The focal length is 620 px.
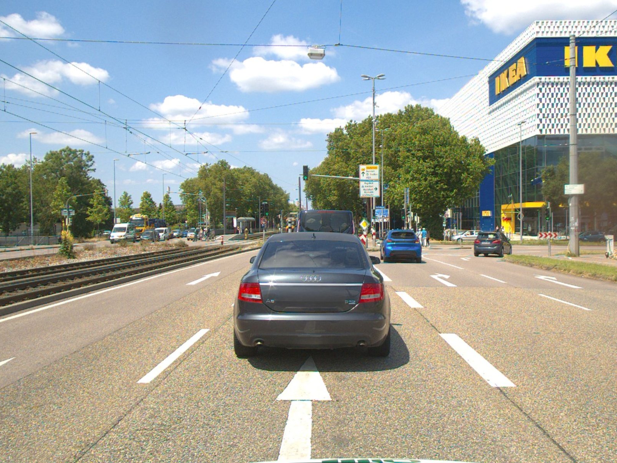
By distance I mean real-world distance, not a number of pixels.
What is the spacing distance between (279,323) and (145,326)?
12.9ft

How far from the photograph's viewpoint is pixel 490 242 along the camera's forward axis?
38.0m

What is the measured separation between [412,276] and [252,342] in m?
13.5

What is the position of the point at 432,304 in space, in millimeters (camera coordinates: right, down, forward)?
(2478, 1392, 12340)

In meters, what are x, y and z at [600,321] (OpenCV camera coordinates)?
(4.87, 1.43, 10.16)

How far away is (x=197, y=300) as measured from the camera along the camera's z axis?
13130 millimetres

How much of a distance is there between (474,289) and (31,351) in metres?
10.9

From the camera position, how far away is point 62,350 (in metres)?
7.96

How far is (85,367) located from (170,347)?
131 cm

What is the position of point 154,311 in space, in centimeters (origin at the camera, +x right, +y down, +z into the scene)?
(-278, 138, 1143)

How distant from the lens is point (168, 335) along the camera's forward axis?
8.86m

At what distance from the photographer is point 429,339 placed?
8421 mm

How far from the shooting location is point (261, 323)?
651 centimetres

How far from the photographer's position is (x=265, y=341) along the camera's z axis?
21.5ft

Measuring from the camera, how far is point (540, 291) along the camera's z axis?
15.3 m

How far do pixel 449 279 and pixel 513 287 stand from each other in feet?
9.60

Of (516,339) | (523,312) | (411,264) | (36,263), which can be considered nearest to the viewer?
(516,339)

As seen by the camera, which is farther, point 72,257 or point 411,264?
point 72,257

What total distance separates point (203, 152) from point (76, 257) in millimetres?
8931

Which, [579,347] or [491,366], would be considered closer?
[491,366]

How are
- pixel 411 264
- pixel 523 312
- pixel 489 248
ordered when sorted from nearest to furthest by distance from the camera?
pixel 523 312 < pixel 411 264 < pixel 489 248

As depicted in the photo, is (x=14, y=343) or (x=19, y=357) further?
(x=14, y=343)

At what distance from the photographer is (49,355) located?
7.52 meters
